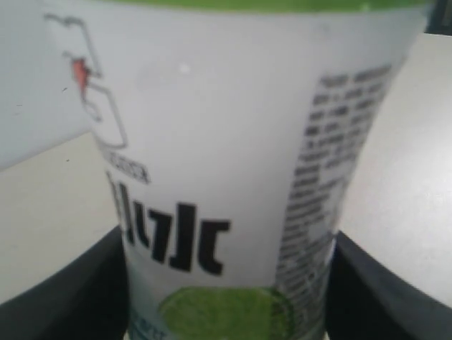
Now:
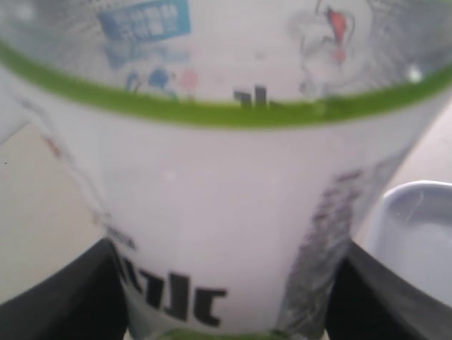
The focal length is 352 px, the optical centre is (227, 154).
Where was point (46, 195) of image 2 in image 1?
[103, 206]
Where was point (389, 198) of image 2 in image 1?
out of view
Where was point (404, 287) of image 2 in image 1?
on the gripper
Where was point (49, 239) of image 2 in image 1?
hidden
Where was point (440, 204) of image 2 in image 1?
out of view
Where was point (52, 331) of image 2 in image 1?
on the gripper
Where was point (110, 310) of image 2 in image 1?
on the gripper
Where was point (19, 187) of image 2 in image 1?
[78, 189]
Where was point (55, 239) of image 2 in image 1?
hidden
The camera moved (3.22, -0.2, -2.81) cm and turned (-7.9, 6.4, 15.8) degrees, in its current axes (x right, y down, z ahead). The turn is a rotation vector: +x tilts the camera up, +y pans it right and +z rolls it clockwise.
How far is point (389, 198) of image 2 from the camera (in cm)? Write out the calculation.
Same point in image 1: out of view, so can't triangulate
Depth by eye ≈ 18.3 cm
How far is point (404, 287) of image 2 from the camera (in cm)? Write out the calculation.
Same point in image 1: it moves with the camera, so can't triangulate
Depth by eye ≈ 8.1 cm
